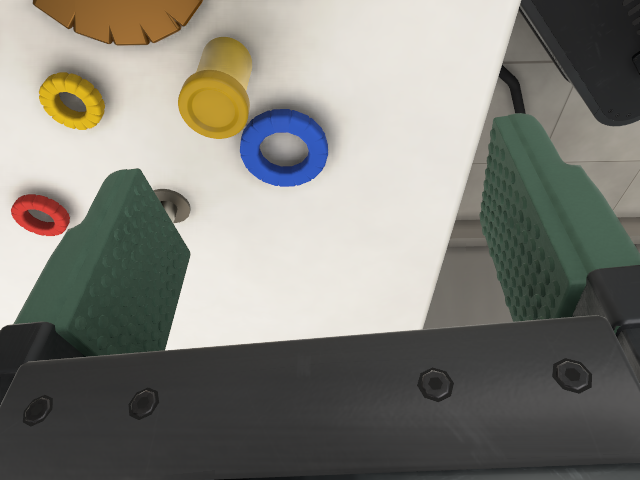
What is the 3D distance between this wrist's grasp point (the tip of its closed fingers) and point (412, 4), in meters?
0.170

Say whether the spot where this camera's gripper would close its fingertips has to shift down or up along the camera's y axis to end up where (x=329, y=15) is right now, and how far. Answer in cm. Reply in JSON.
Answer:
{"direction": "up", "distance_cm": 11.3}

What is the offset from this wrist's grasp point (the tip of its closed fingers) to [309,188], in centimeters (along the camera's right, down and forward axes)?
(-0.8, -2.7, 21.4)

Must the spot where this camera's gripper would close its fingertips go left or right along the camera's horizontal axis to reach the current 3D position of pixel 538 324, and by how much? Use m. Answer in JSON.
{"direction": "right", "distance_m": 0.032}

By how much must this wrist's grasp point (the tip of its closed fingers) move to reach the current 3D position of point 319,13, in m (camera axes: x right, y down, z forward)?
(0.000, -0.114, 0.116)

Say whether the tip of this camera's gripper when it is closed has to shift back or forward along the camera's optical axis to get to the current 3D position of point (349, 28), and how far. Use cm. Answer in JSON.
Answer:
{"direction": "forward", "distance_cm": 12.2}

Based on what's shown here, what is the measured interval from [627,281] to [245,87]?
217 millimetres

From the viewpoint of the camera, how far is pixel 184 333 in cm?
51.2

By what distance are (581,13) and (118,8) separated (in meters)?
0.756

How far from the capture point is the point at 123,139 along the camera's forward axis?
0.310m

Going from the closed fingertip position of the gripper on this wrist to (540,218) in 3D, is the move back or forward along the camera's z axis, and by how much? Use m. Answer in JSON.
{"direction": "back", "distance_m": 0.044}

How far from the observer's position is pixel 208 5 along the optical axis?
244 mm

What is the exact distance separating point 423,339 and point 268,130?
242mm

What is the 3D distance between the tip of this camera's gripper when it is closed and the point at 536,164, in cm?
5.9

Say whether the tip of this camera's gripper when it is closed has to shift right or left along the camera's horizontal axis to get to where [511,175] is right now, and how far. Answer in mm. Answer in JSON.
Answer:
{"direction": "right", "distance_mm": 43}

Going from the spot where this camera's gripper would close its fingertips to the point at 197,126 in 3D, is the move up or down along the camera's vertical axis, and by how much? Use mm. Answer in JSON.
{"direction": "up", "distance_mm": 48}

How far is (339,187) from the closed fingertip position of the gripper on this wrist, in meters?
0.215

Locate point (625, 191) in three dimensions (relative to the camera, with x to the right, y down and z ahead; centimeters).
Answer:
(93.1, -14.8, 134.0)

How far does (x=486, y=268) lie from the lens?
1348 millimetres

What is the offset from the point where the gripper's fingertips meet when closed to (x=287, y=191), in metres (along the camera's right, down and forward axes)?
(-0.025, -0.025, 0.216)
